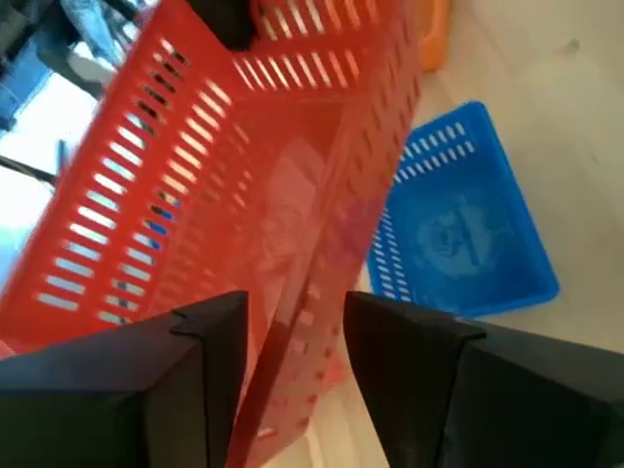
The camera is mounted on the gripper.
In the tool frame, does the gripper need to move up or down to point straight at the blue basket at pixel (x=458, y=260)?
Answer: Down
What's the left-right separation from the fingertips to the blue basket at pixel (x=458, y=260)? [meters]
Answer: 0.154 m right
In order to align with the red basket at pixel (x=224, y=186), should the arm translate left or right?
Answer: Left
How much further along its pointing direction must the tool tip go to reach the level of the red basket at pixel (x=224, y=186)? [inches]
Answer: 5.0 in
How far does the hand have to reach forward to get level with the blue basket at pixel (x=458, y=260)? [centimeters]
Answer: 22.6 cm
